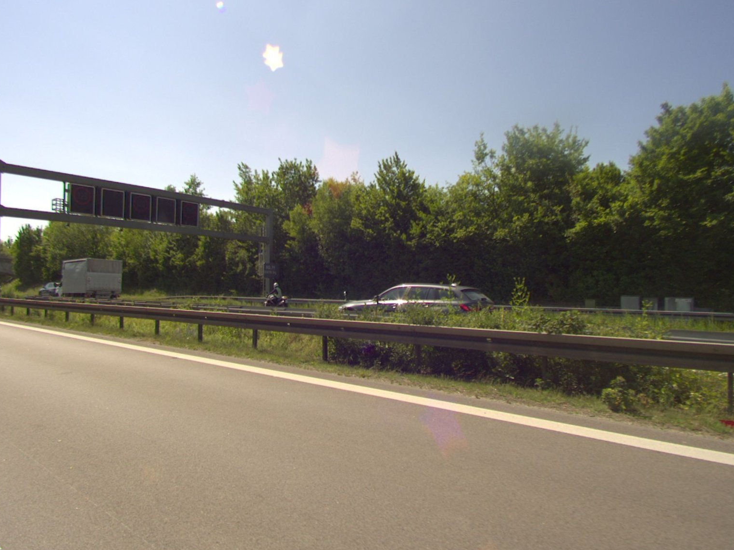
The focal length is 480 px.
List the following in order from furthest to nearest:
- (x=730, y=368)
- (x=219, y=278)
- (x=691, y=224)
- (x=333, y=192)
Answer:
(x=219, y=278) > (x=333, y=192) > (x=691, y=224) > (x=730, y=368)

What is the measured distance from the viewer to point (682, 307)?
23.5 meters

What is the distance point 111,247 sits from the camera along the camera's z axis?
214 feet

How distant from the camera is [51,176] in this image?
27.8 m

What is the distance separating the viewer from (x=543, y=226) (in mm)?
28522

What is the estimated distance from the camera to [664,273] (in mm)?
25172

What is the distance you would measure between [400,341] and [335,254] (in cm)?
3032

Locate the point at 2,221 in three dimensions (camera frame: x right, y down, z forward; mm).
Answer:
(-20607, -2935, 25641)

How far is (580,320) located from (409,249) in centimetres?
2719

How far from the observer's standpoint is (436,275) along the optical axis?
109 feet

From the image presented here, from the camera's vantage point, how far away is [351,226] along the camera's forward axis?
37.2 m

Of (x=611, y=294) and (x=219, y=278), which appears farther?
(x=219, y=278)

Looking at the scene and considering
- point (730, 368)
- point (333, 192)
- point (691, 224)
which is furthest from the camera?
point (333, 192)

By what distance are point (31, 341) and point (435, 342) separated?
36.2ft

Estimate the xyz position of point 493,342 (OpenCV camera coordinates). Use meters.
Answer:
(1.77, 0.92, 6.91)

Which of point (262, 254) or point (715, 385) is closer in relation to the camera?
point (715, 385)

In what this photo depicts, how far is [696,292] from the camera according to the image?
24.7 meters

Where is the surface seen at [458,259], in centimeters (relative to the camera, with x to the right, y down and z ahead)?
(595, -103, 3195)

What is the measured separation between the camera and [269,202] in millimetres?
45014

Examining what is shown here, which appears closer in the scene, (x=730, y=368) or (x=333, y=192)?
(x=730, y=368)

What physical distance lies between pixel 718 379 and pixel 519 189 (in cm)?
2596

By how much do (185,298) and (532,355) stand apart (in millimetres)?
49925

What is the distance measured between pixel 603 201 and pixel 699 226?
476cm
